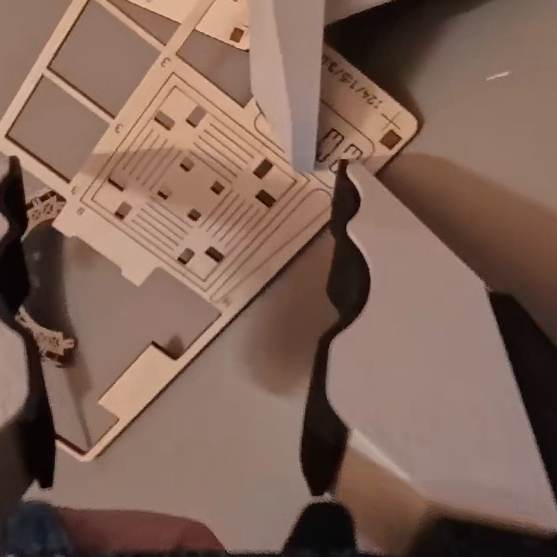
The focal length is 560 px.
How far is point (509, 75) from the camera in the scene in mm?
141

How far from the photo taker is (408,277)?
0.100m

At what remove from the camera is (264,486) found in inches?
6.97

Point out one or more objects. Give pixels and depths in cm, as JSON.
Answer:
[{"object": "flat fretwork sheet", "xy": [186, 194], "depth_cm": 15.5}]

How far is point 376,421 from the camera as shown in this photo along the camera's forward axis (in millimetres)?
76

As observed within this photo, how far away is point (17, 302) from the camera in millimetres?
99

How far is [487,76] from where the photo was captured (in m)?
0.143

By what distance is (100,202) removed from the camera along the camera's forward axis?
15.5 centimetres

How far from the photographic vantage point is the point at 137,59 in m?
0.142
